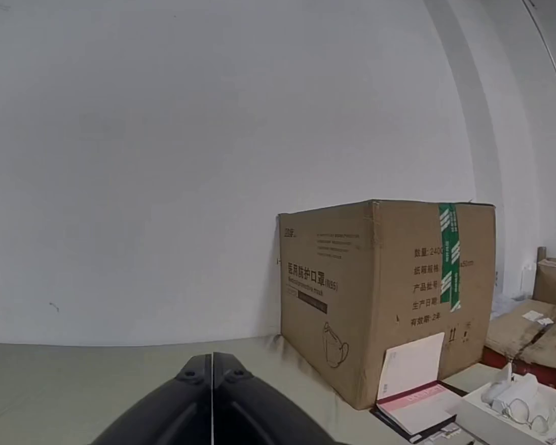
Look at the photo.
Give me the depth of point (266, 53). 1198 mm
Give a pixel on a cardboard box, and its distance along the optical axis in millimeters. (387, 295), 616 mm
